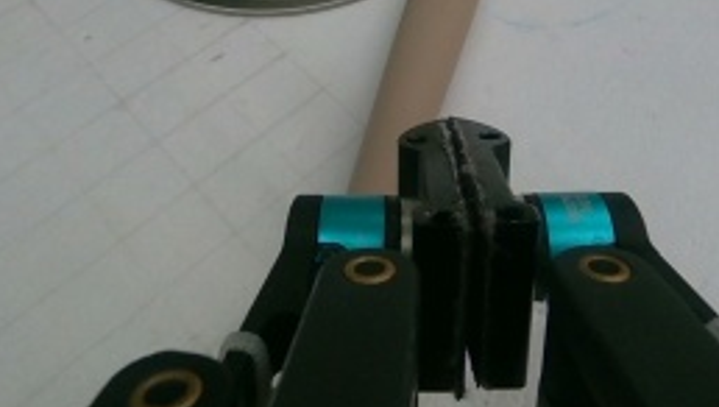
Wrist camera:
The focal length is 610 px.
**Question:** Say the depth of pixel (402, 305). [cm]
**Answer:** About 6.3 centimetres

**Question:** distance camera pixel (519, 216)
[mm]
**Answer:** About 74 millimetres

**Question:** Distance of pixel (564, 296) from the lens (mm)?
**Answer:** About 65 millimetres

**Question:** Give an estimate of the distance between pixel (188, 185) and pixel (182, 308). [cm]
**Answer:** About 3.5 centimetres

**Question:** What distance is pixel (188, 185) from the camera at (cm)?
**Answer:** About 17.2 centimetres

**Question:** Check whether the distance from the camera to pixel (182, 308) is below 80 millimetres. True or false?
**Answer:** False

